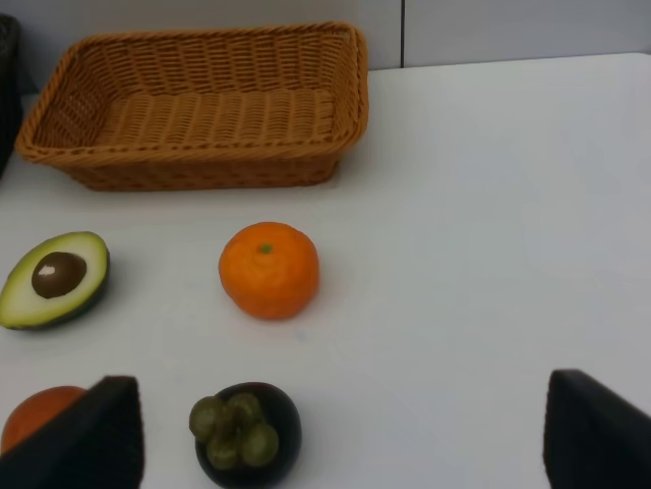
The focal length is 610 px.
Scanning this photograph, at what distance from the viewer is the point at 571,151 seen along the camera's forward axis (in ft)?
1.817

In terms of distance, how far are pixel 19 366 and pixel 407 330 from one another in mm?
286

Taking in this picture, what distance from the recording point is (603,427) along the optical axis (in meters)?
0.095

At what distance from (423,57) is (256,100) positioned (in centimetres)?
18.5

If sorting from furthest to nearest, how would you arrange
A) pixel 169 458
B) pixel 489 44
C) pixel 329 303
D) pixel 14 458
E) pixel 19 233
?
1. pixel 489 44
2. pixel 19 233
3. pixel 329 303
4. pixel 169 458
5. pixel 14 458

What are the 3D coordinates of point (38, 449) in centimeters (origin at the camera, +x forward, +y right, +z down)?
(9.0, -4.1, 2.9)

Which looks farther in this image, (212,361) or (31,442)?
(212,361)

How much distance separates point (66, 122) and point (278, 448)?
1.335 feet

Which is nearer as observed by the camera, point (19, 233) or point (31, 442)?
point (31, 442)

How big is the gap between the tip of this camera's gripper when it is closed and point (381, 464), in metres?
0.280

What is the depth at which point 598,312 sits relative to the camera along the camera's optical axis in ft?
1.430

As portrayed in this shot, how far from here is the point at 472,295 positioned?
17.98 inches

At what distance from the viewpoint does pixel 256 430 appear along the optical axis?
34.3 cm

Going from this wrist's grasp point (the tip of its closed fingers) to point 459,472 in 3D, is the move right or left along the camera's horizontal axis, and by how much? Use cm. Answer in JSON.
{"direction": "right", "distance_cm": 7.6}

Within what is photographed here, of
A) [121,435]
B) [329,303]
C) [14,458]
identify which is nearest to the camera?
[14,458]

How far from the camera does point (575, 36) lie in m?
0.634

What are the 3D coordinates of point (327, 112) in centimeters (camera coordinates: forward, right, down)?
(63.0, 0.3, -14.0)

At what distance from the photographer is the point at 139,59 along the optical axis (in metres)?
0.649

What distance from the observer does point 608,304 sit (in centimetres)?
44.0

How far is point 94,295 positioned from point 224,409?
169mm

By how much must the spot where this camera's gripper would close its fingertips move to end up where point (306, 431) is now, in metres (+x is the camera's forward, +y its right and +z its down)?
(0.278, -0.016, 0.087)

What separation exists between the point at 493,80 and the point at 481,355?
33.5cm

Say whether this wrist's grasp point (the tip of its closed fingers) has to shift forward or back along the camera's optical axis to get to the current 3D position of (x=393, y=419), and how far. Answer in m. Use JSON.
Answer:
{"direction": "forward", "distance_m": 0.277}

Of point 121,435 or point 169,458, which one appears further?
point 169,458

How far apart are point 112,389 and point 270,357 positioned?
33.4 centimetres

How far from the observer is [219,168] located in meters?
0.529

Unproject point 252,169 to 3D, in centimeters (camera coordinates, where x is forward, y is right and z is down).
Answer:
(53.1, -6.2, -6.8)
